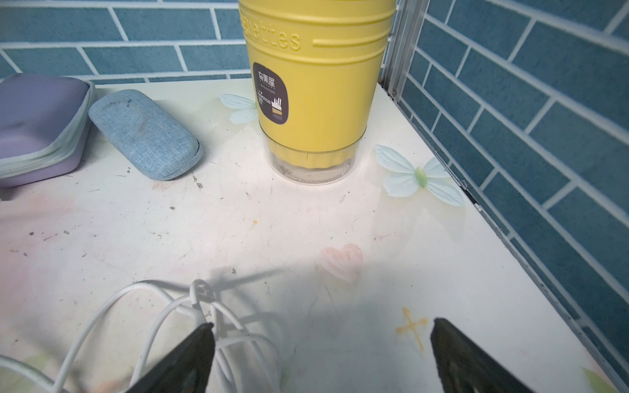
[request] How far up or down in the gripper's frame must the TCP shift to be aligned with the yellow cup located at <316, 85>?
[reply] Up: 8.8 cm.
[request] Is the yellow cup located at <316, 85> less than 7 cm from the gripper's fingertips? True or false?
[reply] False.
